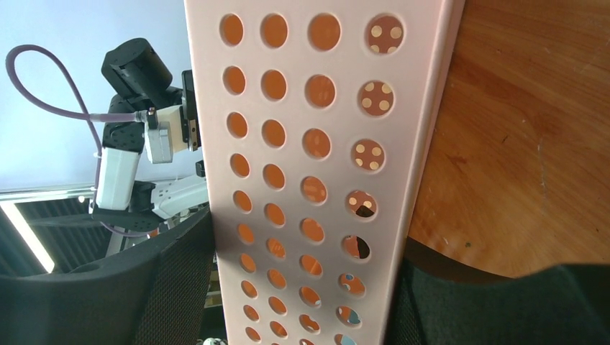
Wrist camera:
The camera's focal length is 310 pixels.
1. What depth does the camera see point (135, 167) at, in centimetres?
53.4 centimetres
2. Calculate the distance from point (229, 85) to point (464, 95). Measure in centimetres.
20.5 centimetres
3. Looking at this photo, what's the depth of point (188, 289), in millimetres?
100 millimetres
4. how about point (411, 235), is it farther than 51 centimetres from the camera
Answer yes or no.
No
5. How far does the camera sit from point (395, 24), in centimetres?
6.9 centimetres
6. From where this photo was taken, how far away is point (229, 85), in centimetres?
9.1 centimetres
